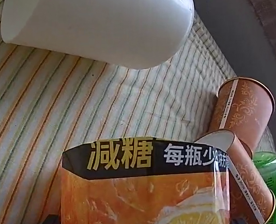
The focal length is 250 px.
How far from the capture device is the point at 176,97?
22.9 centimetres

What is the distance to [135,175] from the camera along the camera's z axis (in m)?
0.081

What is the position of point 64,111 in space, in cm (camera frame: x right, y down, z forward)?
(-4.2, -0.2, 13.8)

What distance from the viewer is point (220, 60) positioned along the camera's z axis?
33.8 cm

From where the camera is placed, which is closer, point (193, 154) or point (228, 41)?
point (193, 154)

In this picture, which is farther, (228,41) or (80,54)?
(228,41)

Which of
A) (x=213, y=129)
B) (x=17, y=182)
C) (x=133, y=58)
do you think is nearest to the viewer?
(x=17, y=182)

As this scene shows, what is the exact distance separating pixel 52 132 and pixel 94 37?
0.184ft

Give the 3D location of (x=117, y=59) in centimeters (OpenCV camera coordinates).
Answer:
(-1.1, -2.8, 12.9)

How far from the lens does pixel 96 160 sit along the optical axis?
0.085 meters

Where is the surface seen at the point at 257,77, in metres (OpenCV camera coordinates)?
(0.262, -0.083, 0.502)

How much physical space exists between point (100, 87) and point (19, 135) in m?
0.065

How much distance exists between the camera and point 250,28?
1.351 ft

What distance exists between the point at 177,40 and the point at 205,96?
160 millimetres

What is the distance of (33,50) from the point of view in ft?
0.427

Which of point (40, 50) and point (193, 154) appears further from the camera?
point (40, 50)

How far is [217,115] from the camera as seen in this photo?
251 mm

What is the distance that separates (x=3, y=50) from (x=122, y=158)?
89mm

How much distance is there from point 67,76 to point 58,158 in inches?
1.92

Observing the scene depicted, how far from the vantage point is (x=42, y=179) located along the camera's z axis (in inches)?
4.62

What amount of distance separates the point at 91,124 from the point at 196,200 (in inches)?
3.45

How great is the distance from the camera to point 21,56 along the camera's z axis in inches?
4.86

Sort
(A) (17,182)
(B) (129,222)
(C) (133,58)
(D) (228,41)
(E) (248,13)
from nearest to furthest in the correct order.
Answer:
(B) (129,222), (A) (17,182), (C) (133,58), (E) (248,13), (D) (228,41)
